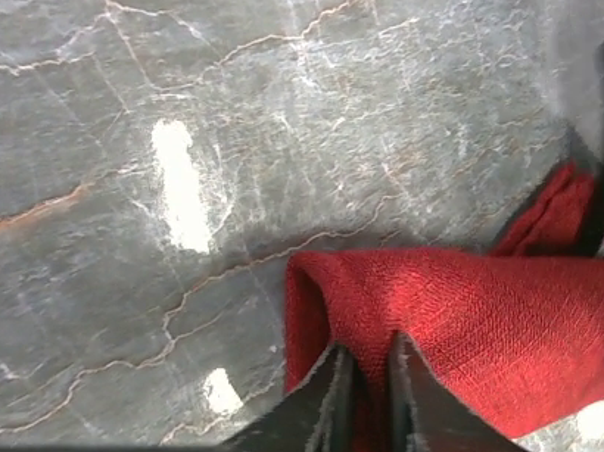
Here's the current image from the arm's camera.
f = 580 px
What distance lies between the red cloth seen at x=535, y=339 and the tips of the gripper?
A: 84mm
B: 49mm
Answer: B
